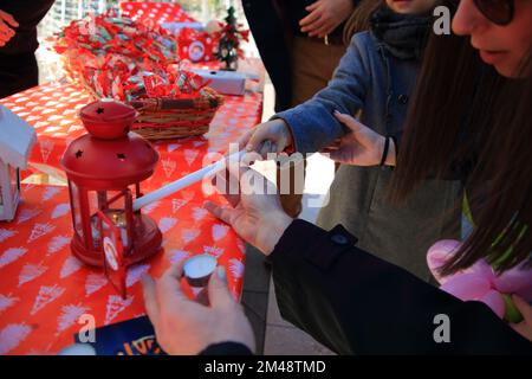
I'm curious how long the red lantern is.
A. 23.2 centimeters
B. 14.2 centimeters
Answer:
A. 23.2 centimeters
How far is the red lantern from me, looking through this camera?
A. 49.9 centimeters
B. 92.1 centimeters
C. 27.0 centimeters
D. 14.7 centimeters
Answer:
B. 92.1 centimeters
